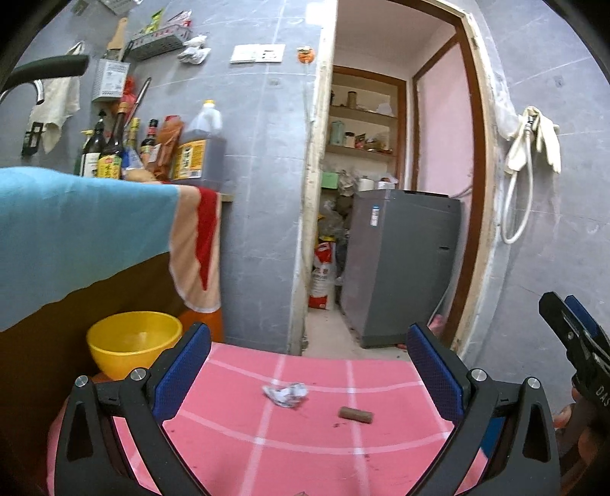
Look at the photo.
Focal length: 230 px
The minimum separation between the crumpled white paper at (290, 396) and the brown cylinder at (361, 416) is 1.8 inches.
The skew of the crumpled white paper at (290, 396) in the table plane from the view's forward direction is 88°.
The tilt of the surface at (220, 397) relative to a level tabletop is 0°.
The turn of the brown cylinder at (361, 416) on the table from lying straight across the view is 22°.
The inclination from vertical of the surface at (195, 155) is 2°.
